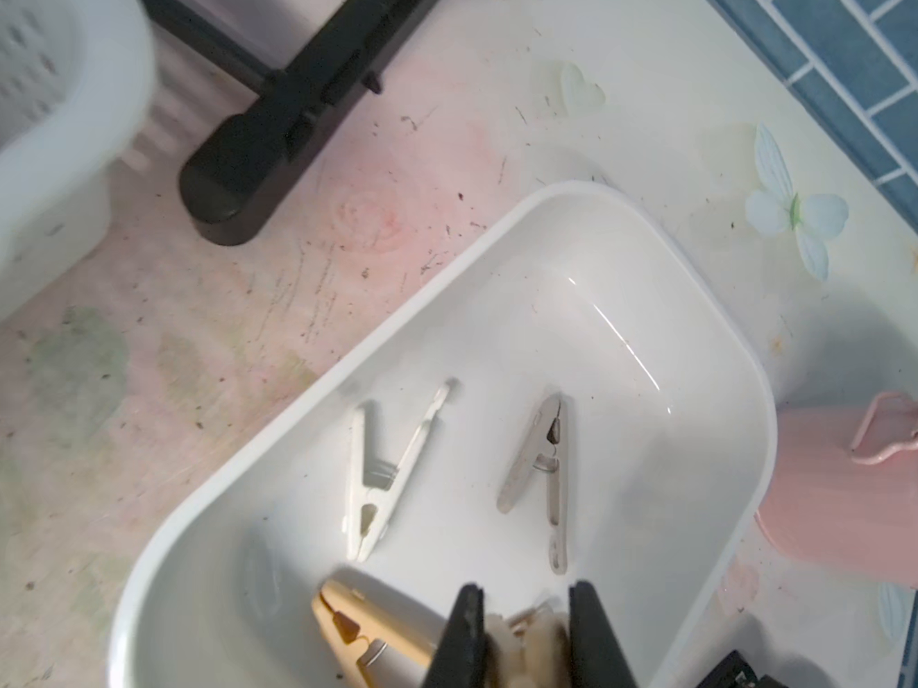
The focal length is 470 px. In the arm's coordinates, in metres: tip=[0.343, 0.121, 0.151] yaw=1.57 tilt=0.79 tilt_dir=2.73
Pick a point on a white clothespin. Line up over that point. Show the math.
White clothespin: at (380, 495)
Where the gripper would land: (520, 603)
Offset right in the picture: about -0.016 m
Offset up in the picture: about 0.013 m
Picture right, in the arm's axes = (cos(yaw), sin(yaw)) = (cos(1.57), sin(1.57)) = (0.001, 1.000)
Picture up, in the arm's axes = (-sin(yaw), cos(yaw)) = (-1.000, 0.001)
Move = offset right * picture right + offset up * picture up = -0.016 * (0.001, 1.000) + 0.013 * (-1.000, 0.001) = (-0.013, -0.016) m
New position = tip + move = (0.343, 0.121) + (-0.013, -0.016) = (0.330, 0.105) m
Distance to move = sqrt((-0.013)^2 + (-0.016)^2) = 0.021 m
Lined up before moving (within 0.02 m)? 0.021 >= 0.02, so no
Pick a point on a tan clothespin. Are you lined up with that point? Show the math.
Tan clothespin: at (529, 668)
Where the gripper would land: (520, 603)
Offset right in the picture: about -0.004 m
Offset up in the picture: about -0.006 m
Picture right, in the arm's axes = (cos(yaw), sin(yaw)) = (cos(1.57), sin(1.57)) = (0.001, 1.000)
Picture up, in the arm's axes = (-sin(yaw), cos(yaw)) = (-1.000, 0.001)
Move = offset right * picture right + offset up * picture up = -0.004 * (0.001, 1.000) + (-0.006) * (-1.000, 0.001) = (0.006, -0.004) m
New position = tip + move = (0.343, 0.121) + (0.006, -0.004) = (0.349, 0.117) m
Distance to move = sqrt(0.006^2 + (-0.004)^2) = 0.007 m
Lined up (within 0.02 m)? 0.007 < 0.02, so yes
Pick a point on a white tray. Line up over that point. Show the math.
White tray: at (565, 229)
Where the gripper would land: (520, 603)
Offset right in the picture: about 0.061 m
Offset up in the picture: about 0.130 m
Picture right, in the arm's axes = (cos(yaw), sin(yaw)) = (cos(1.57), sin(1.57)) = (0.001, 1.000)
Picture up, in the arm's axes = (-sin(yaw), cos(yaw)) = (-1.000, 0.001)
Move = offset right * picture right + offset up * picture up = 0.061 * (0.001, 1.000) + 0.130 * (-1.000, 0.001) = (-0.130, 0.061) m
New position = tip + move = (0.343, 0.121) + (-0.130, 0.061) = (0.213, 0.182) m
Distance to move = sqrt((-0.130)^2 + 0.061^2) = 0.144 m
Lined up before moving (within 0.02 m)? 0.144 >= 0.02, so no
